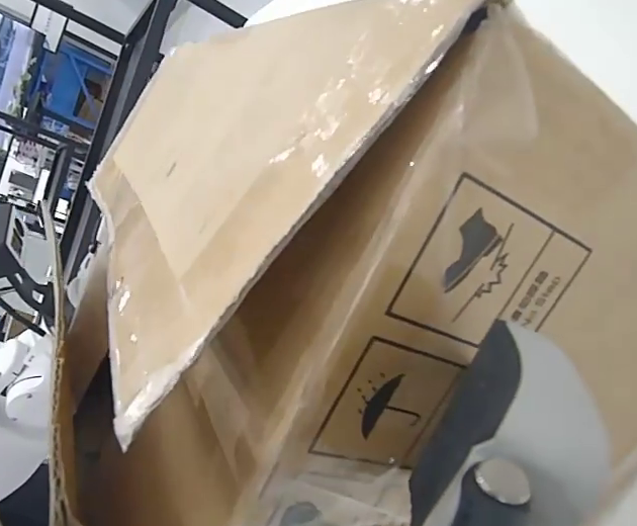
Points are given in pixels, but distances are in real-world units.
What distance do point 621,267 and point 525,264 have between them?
2.8 cm

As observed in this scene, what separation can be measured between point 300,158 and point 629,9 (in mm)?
236

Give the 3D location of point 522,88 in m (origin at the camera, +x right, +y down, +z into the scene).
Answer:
(0.041, -0.034, 0.110)

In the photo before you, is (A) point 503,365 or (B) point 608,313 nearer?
(A) point 503,365

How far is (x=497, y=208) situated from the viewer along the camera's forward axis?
4.84 inches

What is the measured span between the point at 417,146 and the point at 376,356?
0.051 meters

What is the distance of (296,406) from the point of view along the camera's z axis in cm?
12.2

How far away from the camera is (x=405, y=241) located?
0.392 feet

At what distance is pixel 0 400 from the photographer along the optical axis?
0.448 meters

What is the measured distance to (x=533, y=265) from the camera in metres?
0.127

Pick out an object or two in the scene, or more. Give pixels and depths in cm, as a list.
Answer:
- box (424, 252): 12.2 cm

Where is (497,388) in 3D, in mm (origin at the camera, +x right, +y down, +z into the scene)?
(30, 23, 90)

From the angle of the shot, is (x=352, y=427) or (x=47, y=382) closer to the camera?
(x=352, y=427)

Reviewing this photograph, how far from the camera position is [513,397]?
8.6 cm

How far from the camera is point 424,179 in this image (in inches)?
4.56

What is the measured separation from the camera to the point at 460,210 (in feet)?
0.397

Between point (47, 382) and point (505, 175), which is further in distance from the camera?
point (47, 382)
